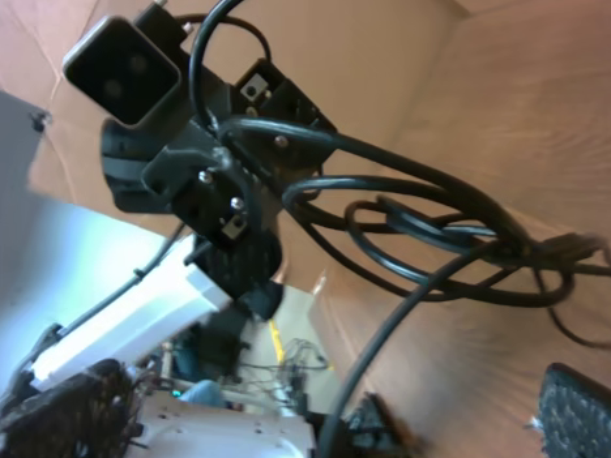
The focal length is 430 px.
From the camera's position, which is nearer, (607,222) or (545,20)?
(607,222)

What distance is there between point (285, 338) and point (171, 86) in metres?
3.244

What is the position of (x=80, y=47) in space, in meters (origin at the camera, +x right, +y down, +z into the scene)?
(-0.106, -0.086, 0.209)

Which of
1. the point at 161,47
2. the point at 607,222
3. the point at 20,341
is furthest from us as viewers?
the point at 20,341

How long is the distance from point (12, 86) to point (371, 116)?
2.419ft

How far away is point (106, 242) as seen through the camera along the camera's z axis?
3.882m

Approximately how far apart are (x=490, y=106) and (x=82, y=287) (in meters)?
4.050

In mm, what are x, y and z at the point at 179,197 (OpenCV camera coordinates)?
(-70, -18, 244)

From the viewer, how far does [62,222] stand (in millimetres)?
3698

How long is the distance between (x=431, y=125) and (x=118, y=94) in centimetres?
78.6

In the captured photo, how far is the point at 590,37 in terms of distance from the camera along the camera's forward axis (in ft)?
1.889

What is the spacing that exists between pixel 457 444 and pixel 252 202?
0.458 metres

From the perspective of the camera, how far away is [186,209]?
250 millimetres

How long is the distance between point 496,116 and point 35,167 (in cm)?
89.4

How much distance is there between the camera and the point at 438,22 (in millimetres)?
993

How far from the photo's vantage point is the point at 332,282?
1.036 meters

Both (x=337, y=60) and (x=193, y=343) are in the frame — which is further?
(x=193, y=343)

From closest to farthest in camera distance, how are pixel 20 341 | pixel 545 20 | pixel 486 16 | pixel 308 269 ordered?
pixel 545 20, pixel 486 16, pixel 308 269, pixel 20 341

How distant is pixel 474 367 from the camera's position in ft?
1.760

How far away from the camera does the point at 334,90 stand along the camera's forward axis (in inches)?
38.79

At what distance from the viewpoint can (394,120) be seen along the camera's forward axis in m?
1.034

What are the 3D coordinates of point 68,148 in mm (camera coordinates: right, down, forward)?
(-479, -165, 901)

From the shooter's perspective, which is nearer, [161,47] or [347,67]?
[161,47]
